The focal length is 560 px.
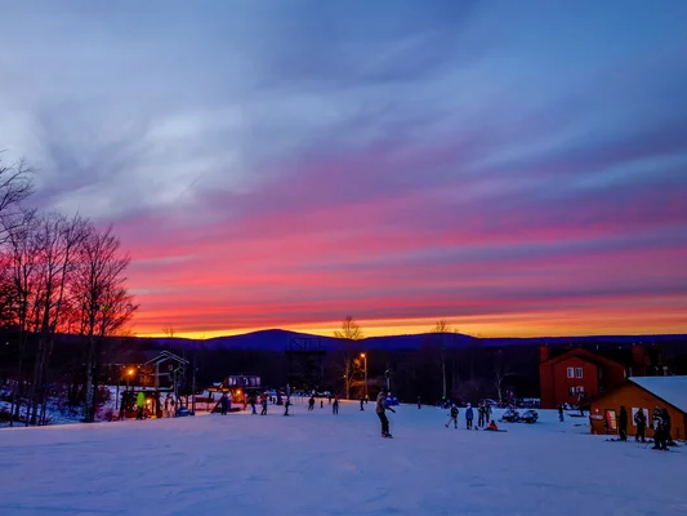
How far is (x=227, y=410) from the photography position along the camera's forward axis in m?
46.8

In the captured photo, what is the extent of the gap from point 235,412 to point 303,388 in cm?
2728

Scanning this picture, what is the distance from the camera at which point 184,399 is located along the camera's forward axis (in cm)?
7323

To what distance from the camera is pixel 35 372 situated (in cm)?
3762

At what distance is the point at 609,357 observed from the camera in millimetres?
75440

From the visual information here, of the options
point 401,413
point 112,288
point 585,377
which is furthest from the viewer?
point 585,377

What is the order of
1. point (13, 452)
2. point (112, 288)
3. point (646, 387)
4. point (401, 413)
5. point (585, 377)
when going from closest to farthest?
point (13, 452) < point (646, 387) < point (112, 288) < point (401, 413) < point (585, 377)

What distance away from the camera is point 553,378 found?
74.5 meters

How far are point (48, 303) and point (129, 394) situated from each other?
42.7 feet

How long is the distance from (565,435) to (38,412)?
43.6m

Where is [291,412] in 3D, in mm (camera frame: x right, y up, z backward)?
(-4414, -13129, -47550)

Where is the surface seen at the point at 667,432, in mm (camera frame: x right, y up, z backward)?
(13709, -7405, -24115)

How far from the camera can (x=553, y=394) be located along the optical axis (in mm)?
74467

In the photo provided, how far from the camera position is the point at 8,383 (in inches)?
2697

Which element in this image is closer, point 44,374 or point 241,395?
point 44,374

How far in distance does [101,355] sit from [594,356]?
6014cm

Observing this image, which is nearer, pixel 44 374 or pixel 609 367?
pixel 44 374

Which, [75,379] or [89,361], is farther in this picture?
[75,379]

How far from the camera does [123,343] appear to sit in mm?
54298

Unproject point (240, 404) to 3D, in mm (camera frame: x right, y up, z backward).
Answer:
(-12223, -17302, -65799)

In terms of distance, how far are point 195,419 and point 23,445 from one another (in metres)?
18.5

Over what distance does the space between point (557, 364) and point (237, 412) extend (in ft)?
149

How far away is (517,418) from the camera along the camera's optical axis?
50225 mm
